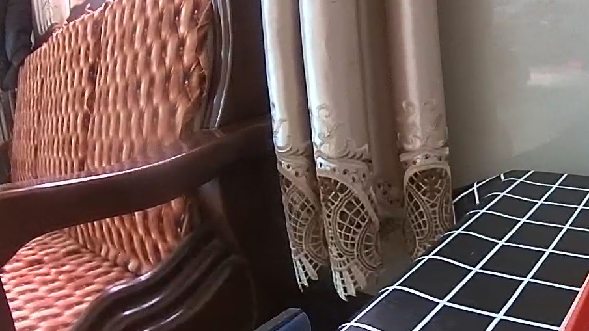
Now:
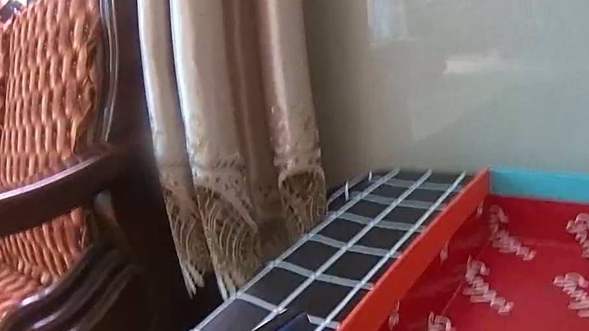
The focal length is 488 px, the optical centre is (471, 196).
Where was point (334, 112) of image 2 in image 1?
[461, 111]
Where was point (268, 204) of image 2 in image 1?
[386, 202]
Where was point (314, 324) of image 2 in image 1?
[487, 315]
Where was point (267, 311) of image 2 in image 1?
[431, 303]
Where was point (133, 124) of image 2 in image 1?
[246, 112]
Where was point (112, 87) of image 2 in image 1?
[224, 74]
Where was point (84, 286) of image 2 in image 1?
[182, 275]
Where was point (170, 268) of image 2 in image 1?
[278, 261]
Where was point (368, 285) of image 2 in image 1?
[535, 278]
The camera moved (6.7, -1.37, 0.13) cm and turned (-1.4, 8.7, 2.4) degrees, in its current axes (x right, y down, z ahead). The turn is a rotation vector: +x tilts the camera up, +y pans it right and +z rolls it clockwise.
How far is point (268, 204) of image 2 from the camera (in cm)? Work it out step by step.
Same point in image 1: (386, 202)
Lens distortion: too large to triangulate
Depth ≈ 57.2 cm
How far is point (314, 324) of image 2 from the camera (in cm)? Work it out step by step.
Same point in image 1: (487, 315)
Lens distortion: too large to triangulate
Depth ≈ 28.6 cm
